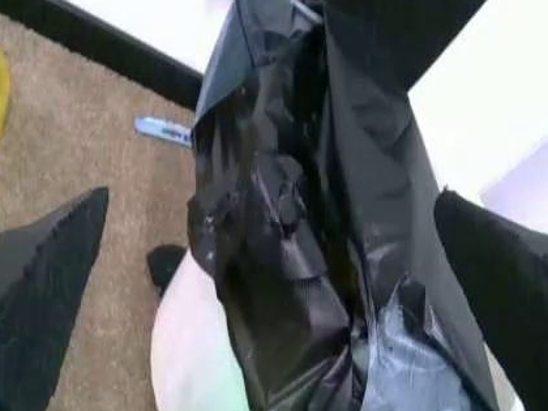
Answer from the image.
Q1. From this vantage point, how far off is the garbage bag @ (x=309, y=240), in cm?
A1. 24.2 centimeters

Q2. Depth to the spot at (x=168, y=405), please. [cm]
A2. 40.2 centimeters

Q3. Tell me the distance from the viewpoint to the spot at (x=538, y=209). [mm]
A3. 763 millimeters

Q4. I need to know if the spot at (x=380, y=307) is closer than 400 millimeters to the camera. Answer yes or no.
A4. yes

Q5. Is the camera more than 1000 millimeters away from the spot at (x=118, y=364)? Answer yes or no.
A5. no

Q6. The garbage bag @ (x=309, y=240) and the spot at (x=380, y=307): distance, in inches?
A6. 1.9 inches

